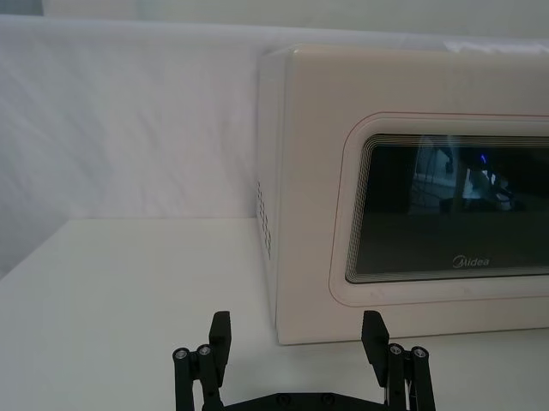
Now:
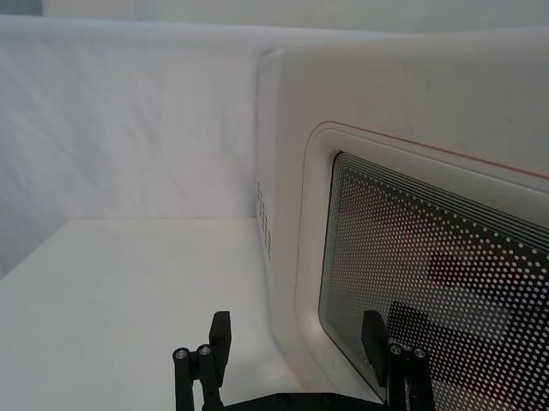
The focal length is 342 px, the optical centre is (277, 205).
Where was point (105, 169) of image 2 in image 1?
[106, 169]
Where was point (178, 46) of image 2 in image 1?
[179, 46]
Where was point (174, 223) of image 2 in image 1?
[174, 223]
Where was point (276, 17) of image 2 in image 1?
[276, 17]
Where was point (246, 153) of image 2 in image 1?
[246, 153]
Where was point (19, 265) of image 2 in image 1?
[19, 265]
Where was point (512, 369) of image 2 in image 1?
moved
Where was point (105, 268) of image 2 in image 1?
[105, 268]
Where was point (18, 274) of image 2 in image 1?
[18, 274]
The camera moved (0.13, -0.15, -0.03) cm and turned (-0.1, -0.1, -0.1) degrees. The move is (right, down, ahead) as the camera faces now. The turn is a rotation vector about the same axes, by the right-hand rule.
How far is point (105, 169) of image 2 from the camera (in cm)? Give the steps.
Same point in image 1: (106, 169)
Lens distortion: small
Without the rotation = (106, 169) rotated by (0.1, 0.1, 0.1) degrees = (107, 168)
Parallax in x = 107 - 105 = 2 px, too small to triangulate
Depth by eye ≈ 52.8 cm
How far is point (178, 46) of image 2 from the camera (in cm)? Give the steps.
Same point in image 1: (179, 46)
Lens distortion: small
Without the rotation = (179, 46) rotated by (0.1, 0.1, 0.1) degrees = (180, 45)
Parallax in x = 180 - 178 = 2 px, too small to triangulate
Depth by eye ≈ 46.6 cm
